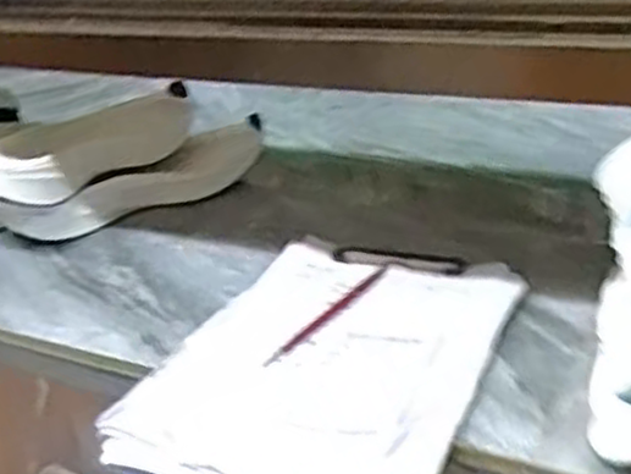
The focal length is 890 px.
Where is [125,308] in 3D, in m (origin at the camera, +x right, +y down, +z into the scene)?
(-0.163, 0.061, 0.766)

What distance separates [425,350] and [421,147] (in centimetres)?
45.5

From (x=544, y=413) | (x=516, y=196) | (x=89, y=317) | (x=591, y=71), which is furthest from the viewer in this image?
(x=591, y=71)

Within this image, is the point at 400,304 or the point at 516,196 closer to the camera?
the point at 400,304

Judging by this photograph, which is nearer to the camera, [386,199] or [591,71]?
[386,199]

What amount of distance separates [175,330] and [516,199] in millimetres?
396

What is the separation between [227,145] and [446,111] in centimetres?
28.5

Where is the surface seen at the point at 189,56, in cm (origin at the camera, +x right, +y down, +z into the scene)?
(-28.2, -40.5, 200.4)

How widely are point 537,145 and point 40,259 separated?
553 millimetres

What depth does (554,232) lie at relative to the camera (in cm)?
91.5

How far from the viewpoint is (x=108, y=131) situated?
0.98m

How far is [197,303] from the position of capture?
29.80 inches

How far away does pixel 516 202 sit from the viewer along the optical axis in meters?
0.92

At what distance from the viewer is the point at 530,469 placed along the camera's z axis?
53.8cm

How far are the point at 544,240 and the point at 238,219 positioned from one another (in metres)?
0.33

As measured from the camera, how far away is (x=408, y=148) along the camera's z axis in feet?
3.39

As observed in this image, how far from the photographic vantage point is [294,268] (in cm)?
76.6

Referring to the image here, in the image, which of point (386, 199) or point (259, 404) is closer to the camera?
point (259, 404)

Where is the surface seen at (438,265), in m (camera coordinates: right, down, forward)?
(0.105, 0.024, 0.755)

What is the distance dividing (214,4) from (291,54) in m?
0.64

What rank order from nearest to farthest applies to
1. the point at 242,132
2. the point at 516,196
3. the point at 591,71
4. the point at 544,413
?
1. the point at 544,413
2. the point at 516,196
3. the point at 242,132
4. the point at 591,71

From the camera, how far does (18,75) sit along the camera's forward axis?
4.926ft

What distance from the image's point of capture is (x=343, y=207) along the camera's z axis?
970 mm
